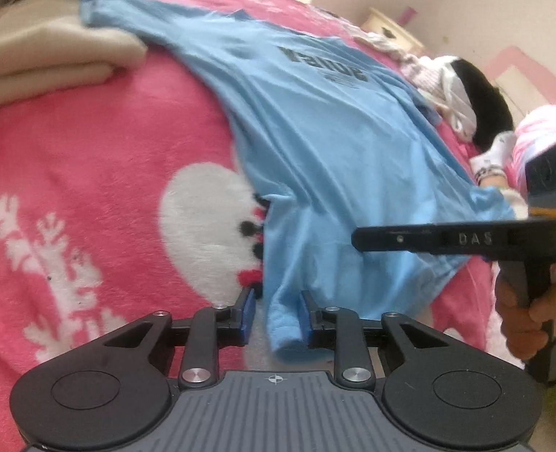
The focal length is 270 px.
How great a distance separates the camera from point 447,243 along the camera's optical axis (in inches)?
5.32

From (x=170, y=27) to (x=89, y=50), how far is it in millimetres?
130

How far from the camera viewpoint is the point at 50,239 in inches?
4.29

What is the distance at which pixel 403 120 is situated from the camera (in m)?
0.375

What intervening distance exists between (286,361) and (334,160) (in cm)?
17.7

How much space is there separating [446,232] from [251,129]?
0.162 meters

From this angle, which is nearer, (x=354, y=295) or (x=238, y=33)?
(x=354, y=295)

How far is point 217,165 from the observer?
18.3 cm

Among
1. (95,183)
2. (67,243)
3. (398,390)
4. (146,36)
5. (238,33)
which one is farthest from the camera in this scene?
(238,33)

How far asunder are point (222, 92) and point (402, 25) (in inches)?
69.15

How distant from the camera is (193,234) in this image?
15.1 centimetres

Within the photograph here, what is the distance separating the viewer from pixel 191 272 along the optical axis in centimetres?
14.0

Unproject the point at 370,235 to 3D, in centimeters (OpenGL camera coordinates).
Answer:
(6.5, -0.6, -18.4)

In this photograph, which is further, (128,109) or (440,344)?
(128,109)

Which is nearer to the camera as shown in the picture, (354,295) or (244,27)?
(354,295)

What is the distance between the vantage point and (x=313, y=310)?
10.9 centimetres

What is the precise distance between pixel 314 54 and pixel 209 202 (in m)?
0.362

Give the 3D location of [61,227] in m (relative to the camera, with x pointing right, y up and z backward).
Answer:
(-0.120, 0.000, -0.115)

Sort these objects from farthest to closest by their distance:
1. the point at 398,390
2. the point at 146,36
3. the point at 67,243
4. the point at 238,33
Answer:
the point at 238,33, the point at 146,36, the point at 67,243, the point at 398,390

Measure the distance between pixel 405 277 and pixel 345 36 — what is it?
688 millimetres

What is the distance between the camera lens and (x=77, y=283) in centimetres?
10.8

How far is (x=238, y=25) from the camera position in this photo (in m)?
0.346

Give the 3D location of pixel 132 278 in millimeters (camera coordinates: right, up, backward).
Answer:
(-75, -27, -124)
